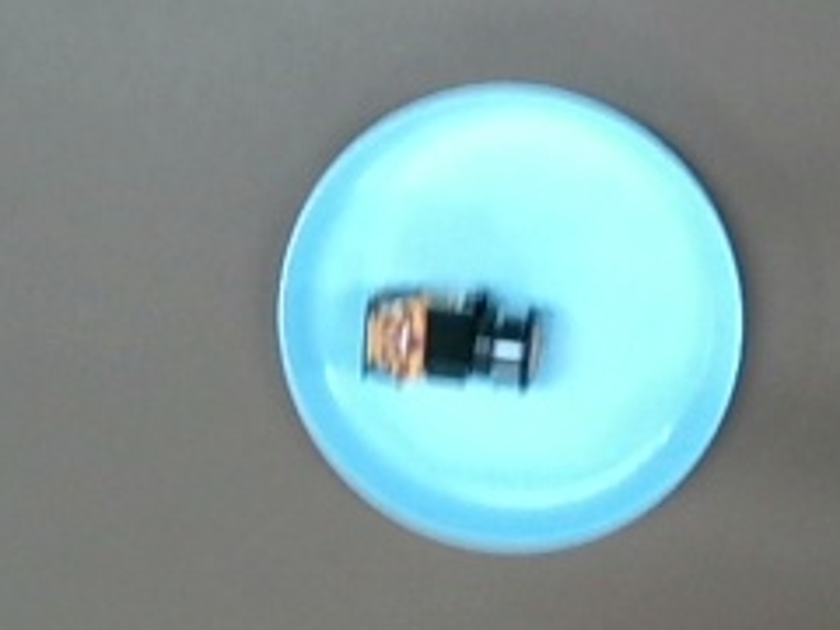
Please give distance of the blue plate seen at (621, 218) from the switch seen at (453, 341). They're about 8.2cm apart.
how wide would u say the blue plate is Approximately 18.6cm.
